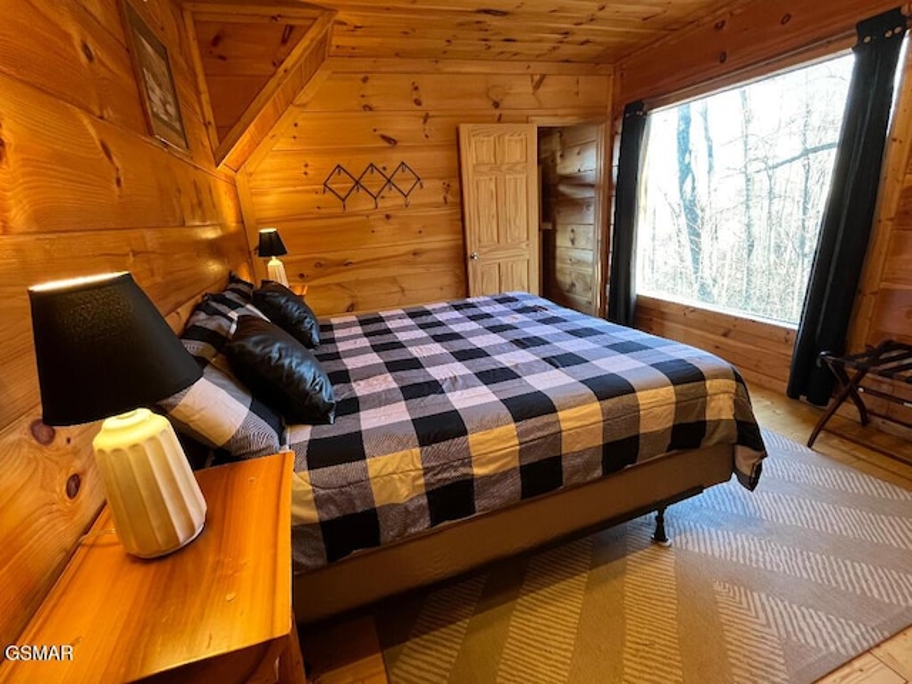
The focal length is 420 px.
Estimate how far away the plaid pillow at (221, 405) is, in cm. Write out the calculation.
Endpoints: (190, 386), (272, 454)
Actual size ≈ 28.3 cm
Size in pixels = √((272 - 190)² + (454 - 386)²) = 107 px
Distance = focal length · actual size / size in pixels = 420 · 28.3 / 107 = 111.1 cm
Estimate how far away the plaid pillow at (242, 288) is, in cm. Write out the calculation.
Endpoints: (228, 280), (253, 294)
Actual size ≈ 15.7 cm
Size in pixels = √((253 - 228)² + (294 - 280)²) = 29 px
Distance = focal length · actual size / size in pixels = 420 · 15.7 / 29 = 227.4 cm
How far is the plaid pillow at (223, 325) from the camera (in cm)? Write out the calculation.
Endpoints: (190, 354), (250, 302)
Actual size ≈ 28.1 cm
Size in pixels = √((250 - 190)² + (354 - 302)²) = 79 px
Distance = focal length · actual size / size in pixels = 420 · 28.1 / 79 = 149.4 cm
